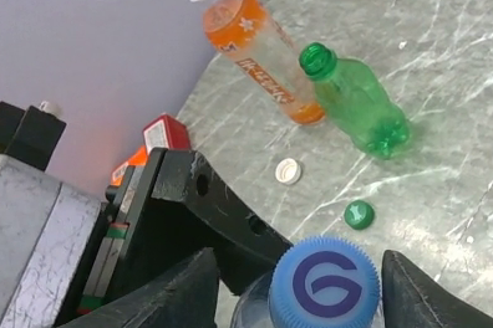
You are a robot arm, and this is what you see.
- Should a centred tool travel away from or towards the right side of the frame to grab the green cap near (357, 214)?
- towards
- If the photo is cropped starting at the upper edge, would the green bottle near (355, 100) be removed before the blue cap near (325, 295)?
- yes
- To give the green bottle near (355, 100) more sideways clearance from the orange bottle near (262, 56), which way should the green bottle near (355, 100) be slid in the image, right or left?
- right
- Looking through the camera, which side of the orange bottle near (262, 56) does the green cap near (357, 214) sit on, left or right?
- right
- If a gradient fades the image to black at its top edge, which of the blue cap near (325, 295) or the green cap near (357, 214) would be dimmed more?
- the green cap
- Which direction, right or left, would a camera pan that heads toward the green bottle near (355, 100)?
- right
